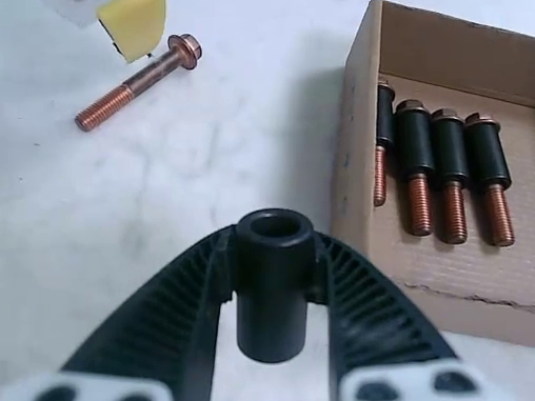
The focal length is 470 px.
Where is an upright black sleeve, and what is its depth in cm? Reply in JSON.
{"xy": [273, 302], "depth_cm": 12.2}
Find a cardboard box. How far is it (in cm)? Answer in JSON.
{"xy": [355, 159], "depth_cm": 20.6}
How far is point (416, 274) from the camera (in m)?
0.223
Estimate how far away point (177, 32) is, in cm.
28.0
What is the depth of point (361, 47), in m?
0.247
